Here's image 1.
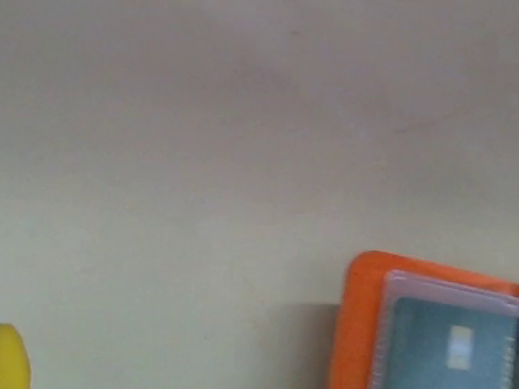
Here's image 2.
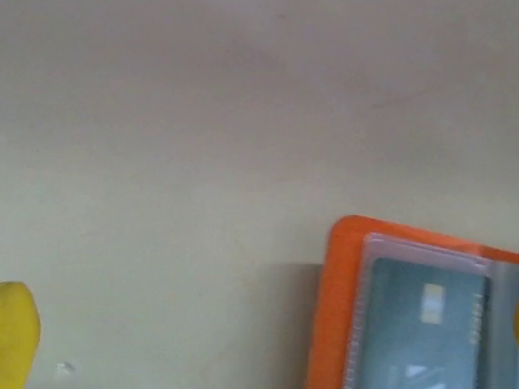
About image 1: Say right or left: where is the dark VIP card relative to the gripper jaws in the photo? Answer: Right.
